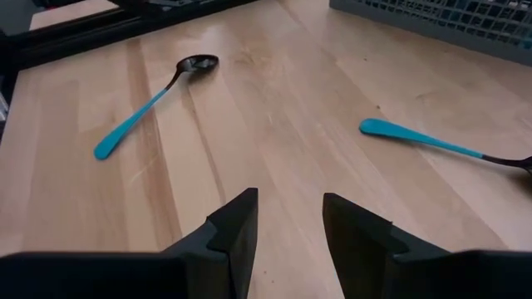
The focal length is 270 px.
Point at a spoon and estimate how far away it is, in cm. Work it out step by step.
Location: (198, 65)
Edge pixels: (94, 150), (208, 55)
Size in the image = √((208 − 94)² + (150 − 55)²) = 148 px
Real size ≈ 18.4 cm
Distance from the camera = focal length × real size / size in the image = 270 × 18.4 / 148 = 33.6 cm
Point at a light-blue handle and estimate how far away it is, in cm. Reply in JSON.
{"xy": [374, 127], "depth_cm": 27.6}
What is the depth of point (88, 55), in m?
0.415
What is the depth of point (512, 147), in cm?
25.3
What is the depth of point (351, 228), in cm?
7.5
